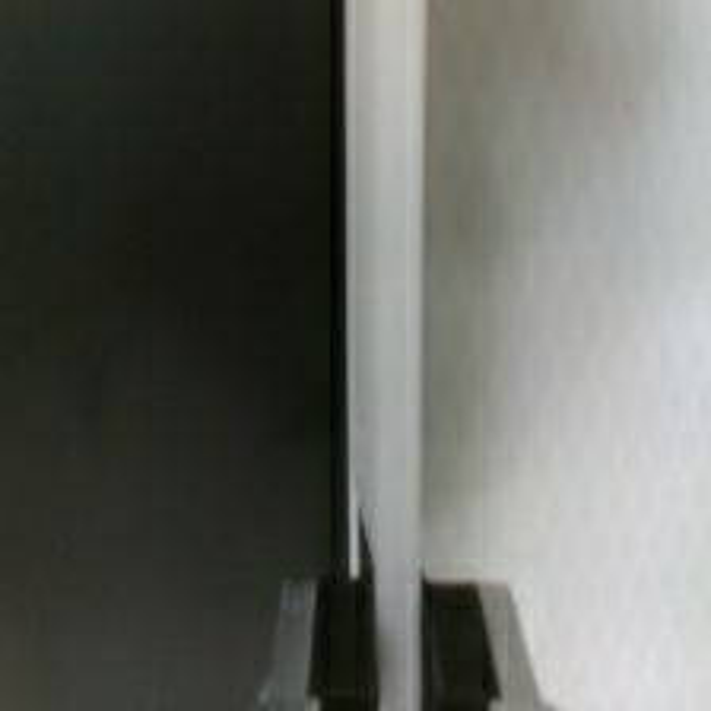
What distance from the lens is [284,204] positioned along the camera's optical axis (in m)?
0.119

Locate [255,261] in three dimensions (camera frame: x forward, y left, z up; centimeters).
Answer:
(11.9, 2.5, 1.2)

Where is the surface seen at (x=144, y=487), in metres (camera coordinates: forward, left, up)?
(0.122, 0.052, -0.019)

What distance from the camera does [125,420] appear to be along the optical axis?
0.120m

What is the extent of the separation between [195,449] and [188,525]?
0.011 meters

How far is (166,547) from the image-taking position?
0.124 meters

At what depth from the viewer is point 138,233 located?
0.378ft

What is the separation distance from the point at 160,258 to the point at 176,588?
46 millimetres

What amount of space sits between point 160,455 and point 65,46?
0.182 feet

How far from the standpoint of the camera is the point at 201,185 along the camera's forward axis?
116 millimetres

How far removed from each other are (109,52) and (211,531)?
67 mm

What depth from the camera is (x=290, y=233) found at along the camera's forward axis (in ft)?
0.393

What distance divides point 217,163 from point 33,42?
4.1cm

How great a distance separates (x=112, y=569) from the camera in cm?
12.3

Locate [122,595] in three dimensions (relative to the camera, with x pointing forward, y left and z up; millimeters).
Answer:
(124, 59, -34)

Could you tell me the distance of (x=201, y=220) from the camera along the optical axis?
0.383 ft

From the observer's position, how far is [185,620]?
12.7cm
